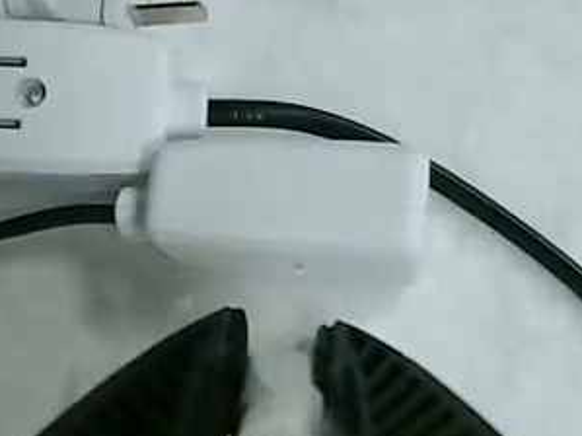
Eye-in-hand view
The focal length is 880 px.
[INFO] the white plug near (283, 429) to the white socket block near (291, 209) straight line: 4.2 cm
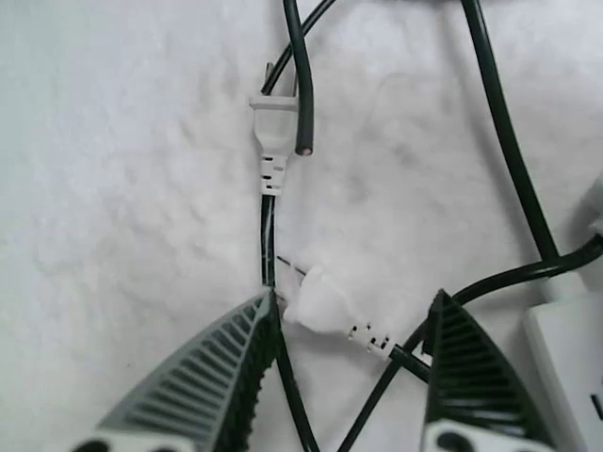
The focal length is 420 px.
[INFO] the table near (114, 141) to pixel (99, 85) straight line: 3.0 cm
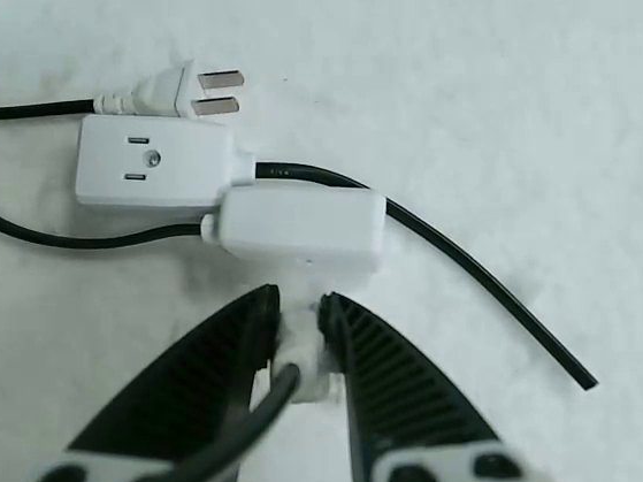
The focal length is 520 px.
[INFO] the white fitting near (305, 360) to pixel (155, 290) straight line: 7.5 cm
